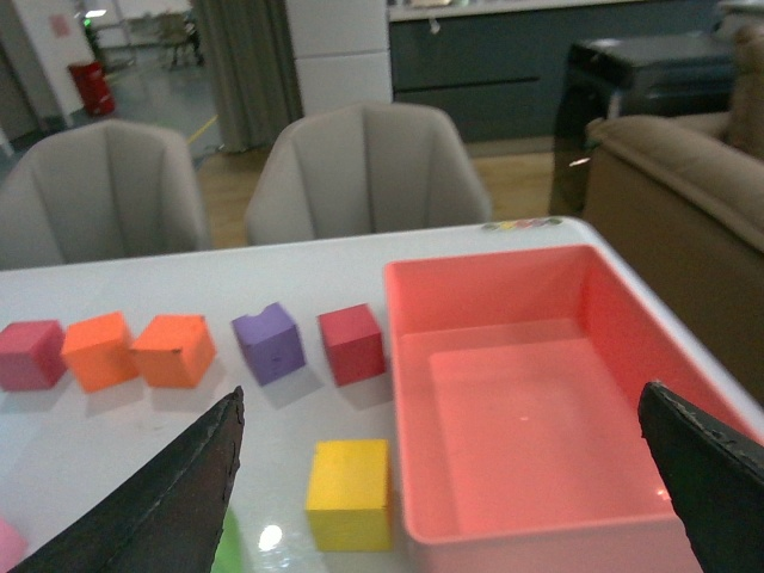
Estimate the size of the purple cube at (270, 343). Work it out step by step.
Real size ≈ 7.3 cm
Edge pixels: (259, 315), (284, 375)
Apparent size = √((284 - 259)² + (375 - 315)²) = 65 px
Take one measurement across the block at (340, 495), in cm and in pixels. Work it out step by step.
Real size ≈ 6.2 cm
Edge pixels: (307, 495), (390, 495)
Apparent size = 390 - 307 = 83 px
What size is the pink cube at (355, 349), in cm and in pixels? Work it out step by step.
Real size ≈ 8.0 cm
Edge pixels: (344, 309), (364, 379)
Apparent size = √((364 - 344)² + (379 - 309)²) = 73 px
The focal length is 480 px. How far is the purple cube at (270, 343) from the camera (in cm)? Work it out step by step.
Depth = focal length · real size / apparent size = 480 · 7.3 / 65 = 53.9 cm
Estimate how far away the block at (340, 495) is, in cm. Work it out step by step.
Depth = focal length · real size / apparent size = 480 · 6.2 / 83 = 35.9 cm
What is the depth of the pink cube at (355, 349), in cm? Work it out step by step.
Depth = focal length · real size / apparent size = 480 · 8.0 / 73 = 52.6 cm
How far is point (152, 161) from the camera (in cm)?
92.5
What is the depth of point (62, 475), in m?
0.449
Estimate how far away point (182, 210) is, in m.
0.910
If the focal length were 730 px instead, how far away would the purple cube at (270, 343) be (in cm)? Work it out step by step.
Depth = focal length · real size / apparent size = 730 · 7.3 / 65 = 82.0 cm
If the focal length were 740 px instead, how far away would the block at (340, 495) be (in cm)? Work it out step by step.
Depth = focal length · real size / apparent size = 740 · 6.2 / 83 = 55.3 cm
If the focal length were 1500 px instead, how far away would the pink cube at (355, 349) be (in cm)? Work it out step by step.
Depth = focal length · real size / apparent size = 1500 · 8.0 / 73 = 164.4 cm
